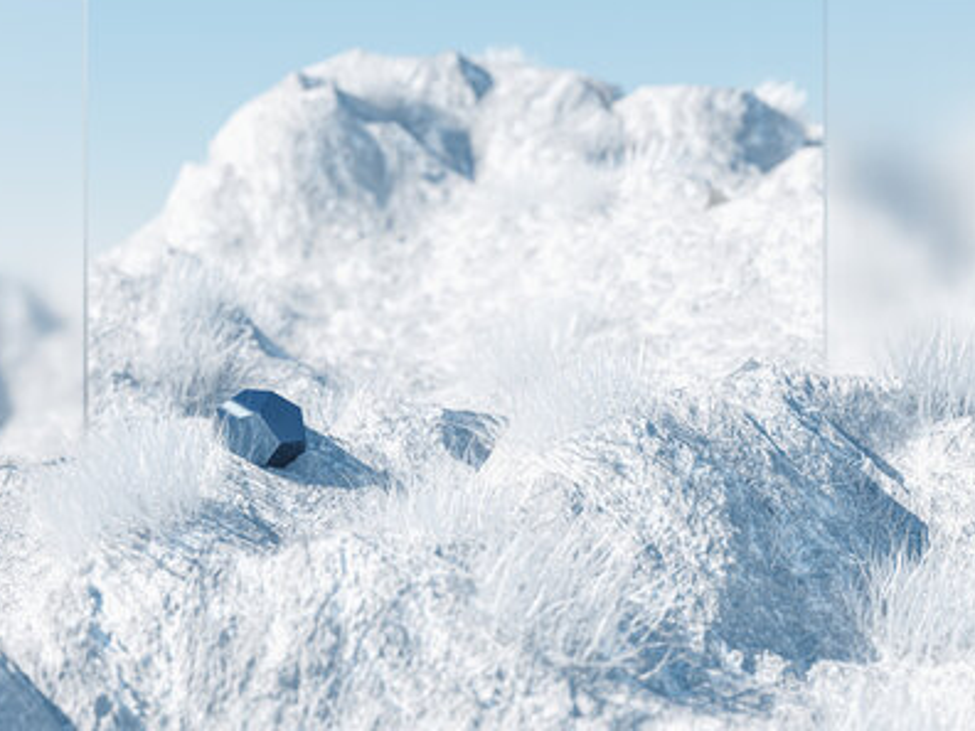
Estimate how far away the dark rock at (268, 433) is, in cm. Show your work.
Edges: (219, 429), (307, 429)
True size ≈ 21.7 cm
Size in pixels = 307 − 219 = 88 px
Focal length ≈ 1190 px
Distance = focal length × true size ÷ size in pixels = 1190 × 21.7 ÷ 88 = 293.4 cm
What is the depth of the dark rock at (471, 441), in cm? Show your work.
Edges: (438, 425), (503, 425)
True size ≈ 18.5 cm
Size in pixels = 503 − 438 = 65 px
Distance = focal length × true size ÷ size in pixels = 1190 × 18.5 ÷ 65 = 338.7 cm
